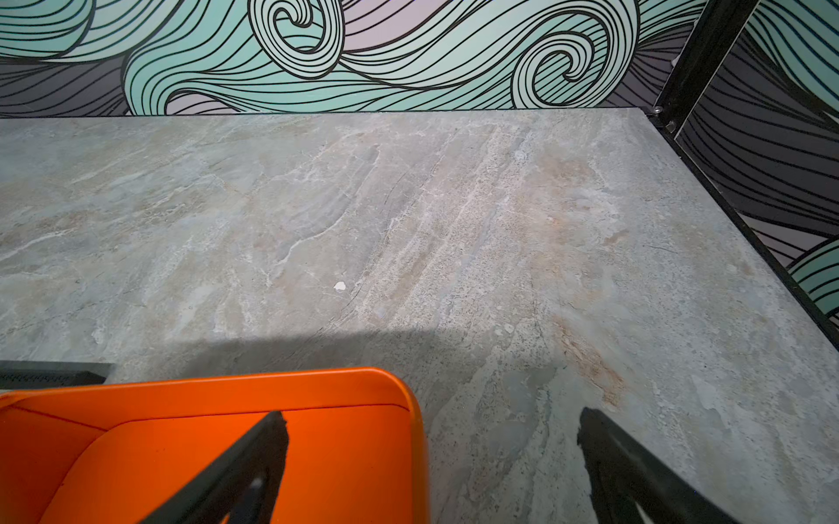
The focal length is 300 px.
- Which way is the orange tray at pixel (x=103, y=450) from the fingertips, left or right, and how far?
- Left 0.169 m
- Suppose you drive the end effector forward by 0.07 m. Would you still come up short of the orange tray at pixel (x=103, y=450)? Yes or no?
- No
